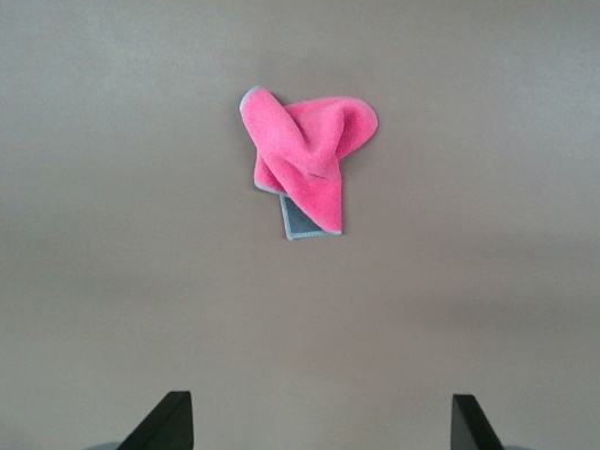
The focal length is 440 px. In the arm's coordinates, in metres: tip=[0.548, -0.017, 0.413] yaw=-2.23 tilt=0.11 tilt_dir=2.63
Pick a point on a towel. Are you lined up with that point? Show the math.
Towel: pixel (302, 138)
Where the gripper would land: (338, 219)
Error right in the image ≈ -0.037 m
Error up in the image ≈ 0.099 m
Image right, in the arm's axes = (cos(yaw), sin(yaw)) = (cos(-2.23), sin(-2.23)) = (-0.612, -0.790)
Image up, in the arm's axes = (-sin(yaw), cos(yaw)) = (0.790, -0.612)
Move = error right × image right + error up × image up = -0.037 × (-0.612, -0.790) + 0.099 × (0.790, -0.612) = (0.101, -0.031) m
Target = tip + move = (0.548, -0.017) + (0.101, -0.031) = (0.649, -0.048) m
Length of the move = √(0.101² + (-0.031)²) = 0.106 m
Lined up (within 0.02 m)? 0.106 ≥ 0.02, so no
